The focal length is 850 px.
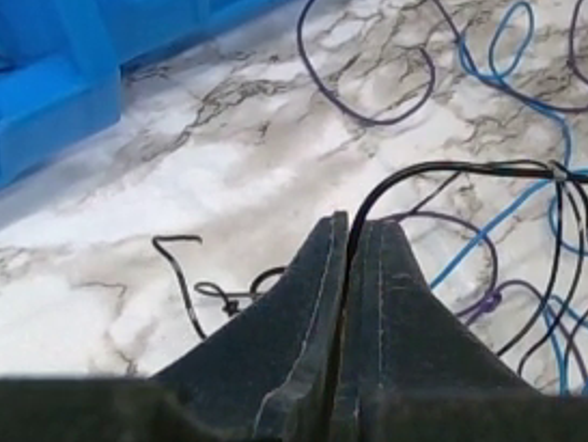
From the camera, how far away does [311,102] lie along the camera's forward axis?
1.139 ft

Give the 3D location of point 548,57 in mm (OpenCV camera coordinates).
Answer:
(119, -76, 379)

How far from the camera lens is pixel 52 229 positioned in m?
0.307

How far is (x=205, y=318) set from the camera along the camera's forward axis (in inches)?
11.82

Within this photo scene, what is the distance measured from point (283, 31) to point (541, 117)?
120 millimetres

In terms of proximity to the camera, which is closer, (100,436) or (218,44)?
(100,436)

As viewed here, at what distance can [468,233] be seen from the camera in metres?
0.330

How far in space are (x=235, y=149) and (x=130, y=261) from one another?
60 millimetres

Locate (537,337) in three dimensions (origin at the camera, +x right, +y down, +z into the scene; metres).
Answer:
(0.092, 0.044, 0.314)

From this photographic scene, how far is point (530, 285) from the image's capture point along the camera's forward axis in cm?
32.4

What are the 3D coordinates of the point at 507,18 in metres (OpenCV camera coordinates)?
(0.101, -0.096, 0.387)

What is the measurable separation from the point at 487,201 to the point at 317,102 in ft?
0.265

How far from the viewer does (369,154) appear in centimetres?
34.0

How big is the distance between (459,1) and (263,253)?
0.163m

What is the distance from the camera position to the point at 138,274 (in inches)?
11.95

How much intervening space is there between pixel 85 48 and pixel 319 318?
0.189 metres

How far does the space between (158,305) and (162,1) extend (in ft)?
0.342

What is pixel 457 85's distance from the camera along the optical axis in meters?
0.363

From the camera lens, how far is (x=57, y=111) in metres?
0.271
